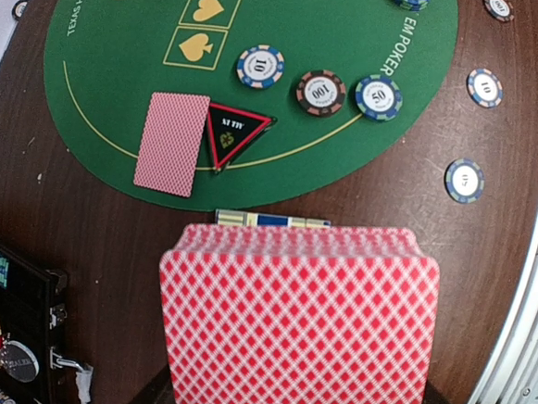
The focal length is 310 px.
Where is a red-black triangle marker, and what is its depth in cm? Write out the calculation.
Position in the image: (234, 128)
Opposite edges: (231, 161), (243, 110)
Apparent span = √((243 − 231)² + (161 − 110)²) = 52 px
Physical span ≈ 4.3 cm
Depth = focal length × physical span ÷ apparent span = 310 × 4.3 ÷ 52 = 25.6 cm
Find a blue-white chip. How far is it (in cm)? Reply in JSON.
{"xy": [465, 177], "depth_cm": 24.5}
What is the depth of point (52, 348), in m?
0.256
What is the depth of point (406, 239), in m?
0.071
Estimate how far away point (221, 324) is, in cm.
6.6
